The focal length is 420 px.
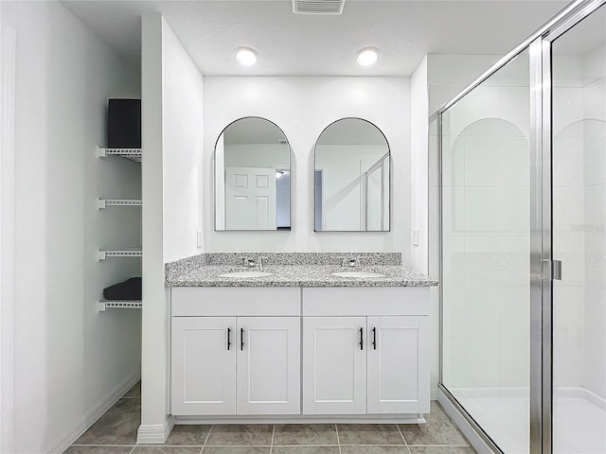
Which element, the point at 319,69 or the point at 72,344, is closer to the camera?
the point at 72,344

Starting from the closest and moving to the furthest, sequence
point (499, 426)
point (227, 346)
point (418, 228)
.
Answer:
point (499, 426) → point (227, 346) → point (418, 228)

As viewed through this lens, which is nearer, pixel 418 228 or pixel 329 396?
pixel 329 396

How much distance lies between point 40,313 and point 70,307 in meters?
0.26

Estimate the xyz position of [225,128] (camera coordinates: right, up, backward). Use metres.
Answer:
(-0.58, 0.74, -3.16)

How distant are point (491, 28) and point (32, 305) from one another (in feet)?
9.33

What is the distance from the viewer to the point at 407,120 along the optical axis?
317cm

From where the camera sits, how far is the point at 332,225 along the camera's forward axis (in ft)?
10.4

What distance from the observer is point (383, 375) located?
243cm

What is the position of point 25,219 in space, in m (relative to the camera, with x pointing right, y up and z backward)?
(-1.26, 0.03, -1.90)

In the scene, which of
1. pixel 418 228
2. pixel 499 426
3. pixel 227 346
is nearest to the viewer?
pixel 499 426

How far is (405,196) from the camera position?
125 inches

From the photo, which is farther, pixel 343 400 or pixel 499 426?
pixel 343 400

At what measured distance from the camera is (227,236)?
320cm

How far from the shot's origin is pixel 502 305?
6.64ft

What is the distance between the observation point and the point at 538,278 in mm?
1666

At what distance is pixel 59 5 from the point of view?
2143 millimetres

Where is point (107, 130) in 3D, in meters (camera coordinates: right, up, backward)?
(-1.22, 0.60, -2.62)

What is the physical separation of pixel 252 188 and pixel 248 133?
0.41m

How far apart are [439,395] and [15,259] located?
8.45 feet

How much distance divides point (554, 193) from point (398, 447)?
1539 millimetres

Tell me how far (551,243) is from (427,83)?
158 centimetres

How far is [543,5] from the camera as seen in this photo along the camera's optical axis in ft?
7.15
